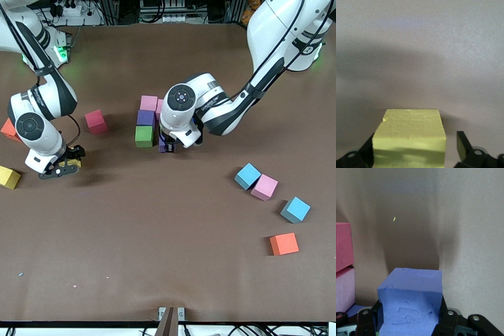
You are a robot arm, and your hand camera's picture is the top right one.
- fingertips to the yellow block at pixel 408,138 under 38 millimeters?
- No
